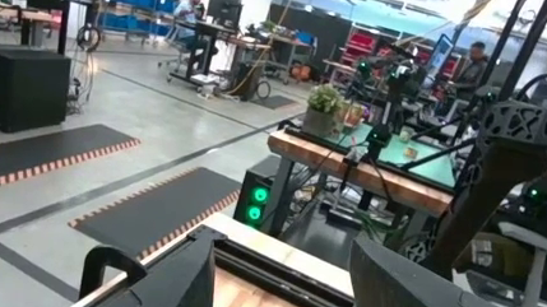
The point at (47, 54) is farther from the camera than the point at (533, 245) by 4.9 ft.
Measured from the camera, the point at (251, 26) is 18.4 ft away.
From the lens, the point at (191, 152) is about 12.5 ft away.
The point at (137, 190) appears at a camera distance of 9.1 ft.
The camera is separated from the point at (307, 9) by 18.0 ft.
